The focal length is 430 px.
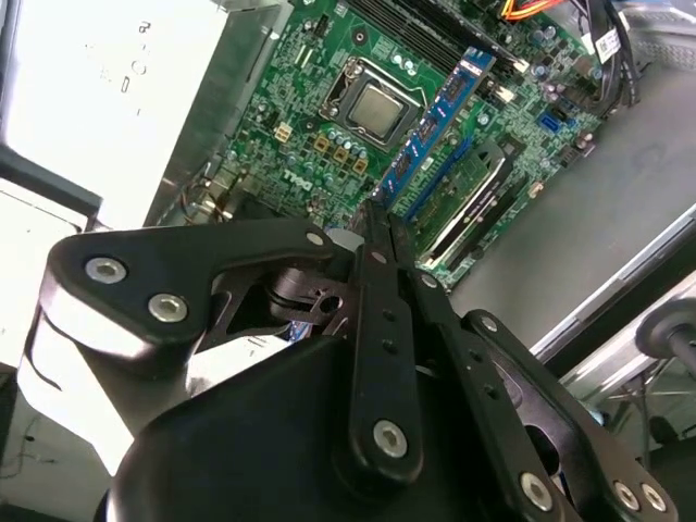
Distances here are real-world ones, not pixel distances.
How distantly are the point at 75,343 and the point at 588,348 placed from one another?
0.263 metres

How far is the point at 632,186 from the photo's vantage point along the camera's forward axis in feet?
0.932

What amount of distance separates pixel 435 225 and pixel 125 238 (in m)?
0.262

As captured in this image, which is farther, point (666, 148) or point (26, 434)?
point (26, 434)

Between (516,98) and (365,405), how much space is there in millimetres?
323

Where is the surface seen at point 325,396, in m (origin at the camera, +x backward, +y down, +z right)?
(-0.076, 0.025, -0.004)

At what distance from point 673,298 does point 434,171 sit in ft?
1.015

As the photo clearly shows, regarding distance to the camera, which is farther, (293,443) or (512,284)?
(512,284)

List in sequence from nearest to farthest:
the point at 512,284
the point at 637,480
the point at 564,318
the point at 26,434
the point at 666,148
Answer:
the point at 637,480 → the point at 564,318 → the point at 666,148 → the point at 512,284 → the point at 26,434

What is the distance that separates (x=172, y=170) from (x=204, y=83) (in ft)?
0.178

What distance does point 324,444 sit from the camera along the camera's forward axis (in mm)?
68

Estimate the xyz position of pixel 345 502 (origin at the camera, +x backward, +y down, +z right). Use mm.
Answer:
(-61, 35, 0)

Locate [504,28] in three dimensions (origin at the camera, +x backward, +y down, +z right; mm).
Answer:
(-303, -162, 112)

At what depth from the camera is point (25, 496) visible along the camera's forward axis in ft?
6.328

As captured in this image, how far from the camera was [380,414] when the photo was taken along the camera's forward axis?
69 mm

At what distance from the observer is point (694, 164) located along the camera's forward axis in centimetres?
25.2

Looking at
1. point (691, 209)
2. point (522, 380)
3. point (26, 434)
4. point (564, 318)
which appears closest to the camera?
point (522, 380)

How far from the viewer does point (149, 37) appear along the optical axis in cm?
18.5

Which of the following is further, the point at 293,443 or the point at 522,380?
the point at 522,380

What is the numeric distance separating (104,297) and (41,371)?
2.7 centimetres

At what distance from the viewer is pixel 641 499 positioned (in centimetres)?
8.2

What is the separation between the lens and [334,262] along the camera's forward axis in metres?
0.126

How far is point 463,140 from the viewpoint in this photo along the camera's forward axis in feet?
1.101
